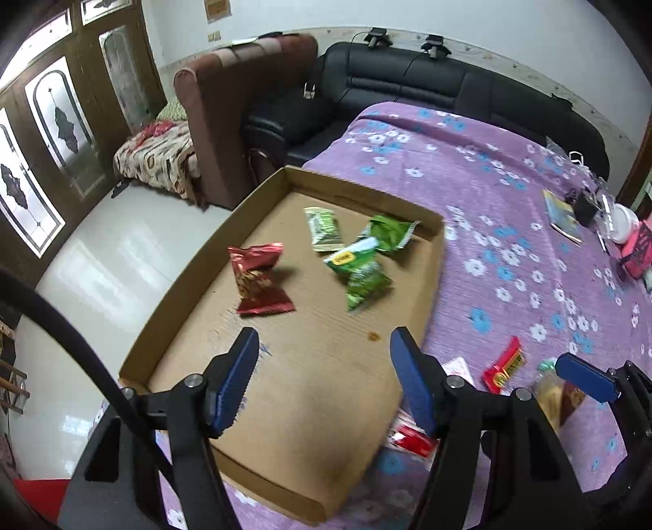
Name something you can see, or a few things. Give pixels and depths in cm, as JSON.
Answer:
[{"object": "shallow cardboard tray", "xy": [261, 188], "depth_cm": 26.7}, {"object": "red snack packet", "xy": [259, 281], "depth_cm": 20.5}, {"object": "black sofa", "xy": [408, 82], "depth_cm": 97.9}]

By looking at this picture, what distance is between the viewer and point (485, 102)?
0.84 meters

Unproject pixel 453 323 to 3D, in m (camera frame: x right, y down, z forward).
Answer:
(0.125, 0.053, 0.215)

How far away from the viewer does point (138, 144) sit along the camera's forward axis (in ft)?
4.80

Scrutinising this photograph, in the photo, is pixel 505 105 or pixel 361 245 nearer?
pixel 361 245

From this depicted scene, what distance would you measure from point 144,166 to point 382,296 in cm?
198.2

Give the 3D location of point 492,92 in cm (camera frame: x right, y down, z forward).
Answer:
(83.9, -87.2, 79.2)

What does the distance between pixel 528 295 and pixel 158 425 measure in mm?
338

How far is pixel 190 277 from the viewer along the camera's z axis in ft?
0.70

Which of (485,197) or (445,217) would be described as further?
(485,197)

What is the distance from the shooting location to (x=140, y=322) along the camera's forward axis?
41.05 inches

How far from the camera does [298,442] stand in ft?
0.52

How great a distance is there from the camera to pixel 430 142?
40.1cm

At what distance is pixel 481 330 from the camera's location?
8.16 inches

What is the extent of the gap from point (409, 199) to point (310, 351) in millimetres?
224

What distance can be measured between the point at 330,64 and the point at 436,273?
1.44 meters

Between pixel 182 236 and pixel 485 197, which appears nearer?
pixel 485 197

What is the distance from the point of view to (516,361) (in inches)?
6.66
